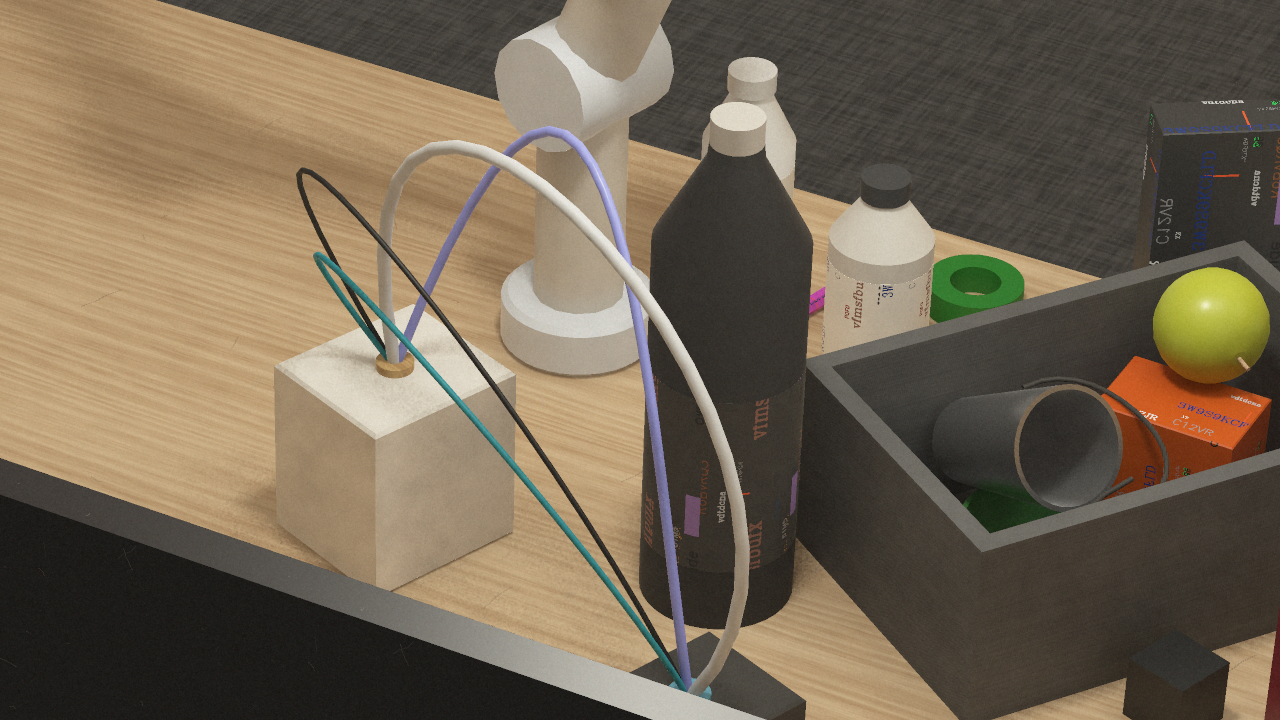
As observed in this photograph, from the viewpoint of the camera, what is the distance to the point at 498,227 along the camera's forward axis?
115.11 inches

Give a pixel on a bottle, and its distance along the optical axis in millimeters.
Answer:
[745, 367], 2485 millimeters

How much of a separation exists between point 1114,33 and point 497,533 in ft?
6.682

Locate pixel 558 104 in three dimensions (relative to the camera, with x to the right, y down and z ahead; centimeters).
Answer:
(-4.8, -14.9, 268.4)

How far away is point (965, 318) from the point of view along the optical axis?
263.7 centimetres

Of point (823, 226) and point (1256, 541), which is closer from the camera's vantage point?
point (1256, 541)

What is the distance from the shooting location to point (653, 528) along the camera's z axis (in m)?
2.571

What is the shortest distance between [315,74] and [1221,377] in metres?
0.735

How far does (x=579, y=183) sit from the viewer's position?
2.729 metres

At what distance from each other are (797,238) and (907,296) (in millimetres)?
282

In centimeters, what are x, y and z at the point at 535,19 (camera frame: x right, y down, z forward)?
(-10.4, -33.7, 454.7)

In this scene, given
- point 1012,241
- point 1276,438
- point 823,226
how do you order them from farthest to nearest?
point 1012,241
point 823,226
point 1276,438

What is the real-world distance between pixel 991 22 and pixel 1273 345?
6.260 ft

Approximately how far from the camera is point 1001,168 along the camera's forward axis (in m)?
4.341

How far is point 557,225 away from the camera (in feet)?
9.021

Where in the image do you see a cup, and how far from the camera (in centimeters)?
[1032,445], 264.1 centimeters

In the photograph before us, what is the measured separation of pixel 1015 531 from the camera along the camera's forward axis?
2468 mm

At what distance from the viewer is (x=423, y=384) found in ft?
8.454

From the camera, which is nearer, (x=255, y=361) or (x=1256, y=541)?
(x=1256, y=541)
